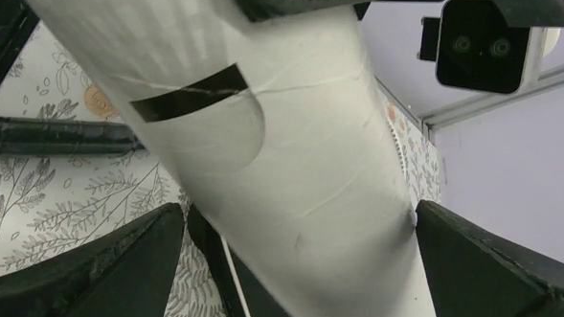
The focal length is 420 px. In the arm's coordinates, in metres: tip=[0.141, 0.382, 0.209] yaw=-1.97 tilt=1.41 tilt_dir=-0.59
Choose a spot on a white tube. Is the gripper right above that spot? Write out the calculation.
White tube: at (280, 159)
Where the gripper would land: (297, 210)
Offset right in the image ≈ -0.045 m
Offset up in the image ≈ -0.007 m, after correcting for the viewing angle (in raw pixels, the point is above the landing spot)
Image right, in the arm's axes = (cos(yaw), sin(yaw)) = (cos(-1.97), sin(-1.97)) = (-0.389, -0.921)
Image up, in the arm's axes = (-sin(yaw), cos(yaw)) = (0.921, -0.389)
Move = offset right × image right + offset up × image up = -0.045 × (-0.389, -0.921) + (-0.007) × (0.921, -0.389) = (0.011, 0.044) m
Goal = tip + move = (0.141, 0.382) + (0.011, 0.044) = (0.152, 0.426) m
Distance to move = √(0.011² + 0.044²) = 0.045 m
Lined up (within 0.02 m)? 0.045 ≥ 0.02, so no
